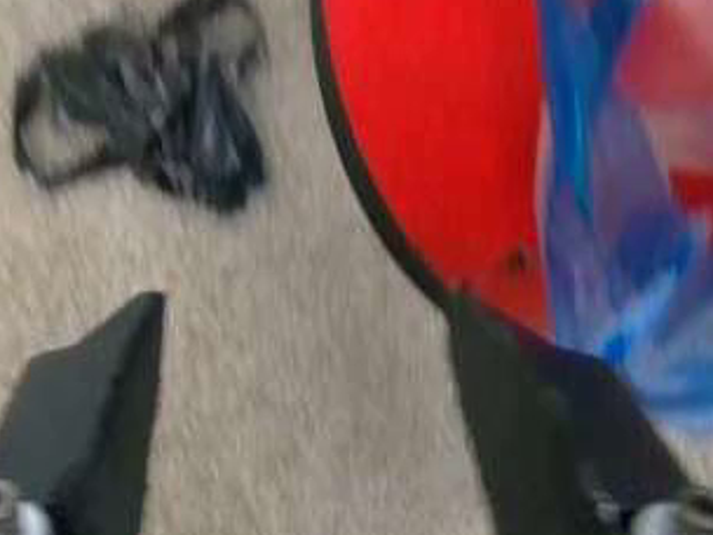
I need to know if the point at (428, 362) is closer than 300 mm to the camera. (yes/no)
no
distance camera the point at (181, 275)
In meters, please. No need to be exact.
Its depth is about 0.38 m.
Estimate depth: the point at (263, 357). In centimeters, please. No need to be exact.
It's about 39 cm away.
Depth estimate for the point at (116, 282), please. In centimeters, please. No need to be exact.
37 cm, roughly.
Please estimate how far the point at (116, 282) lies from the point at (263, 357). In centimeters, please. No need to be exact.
Close to 8 cm.
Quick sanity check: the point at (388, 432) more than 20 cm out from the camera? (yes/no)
yes
